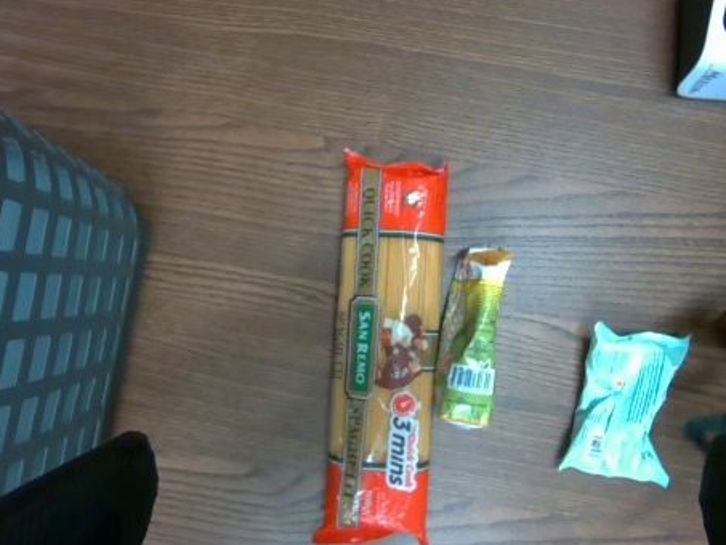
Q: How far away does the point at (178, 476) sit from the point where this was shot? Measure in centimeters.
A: about 45.1 cm
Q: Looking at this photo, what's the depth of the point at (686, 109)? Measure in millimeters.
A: about 427 mm
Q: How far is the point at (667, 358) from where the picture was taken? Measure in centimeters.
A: about 39.5 cm
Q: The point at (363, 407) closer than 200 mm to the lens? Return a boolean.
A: false
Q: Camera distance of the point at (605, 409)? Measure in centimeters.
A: about 39.9 cm
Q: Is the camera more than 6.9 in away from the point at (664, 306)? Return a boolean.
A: true
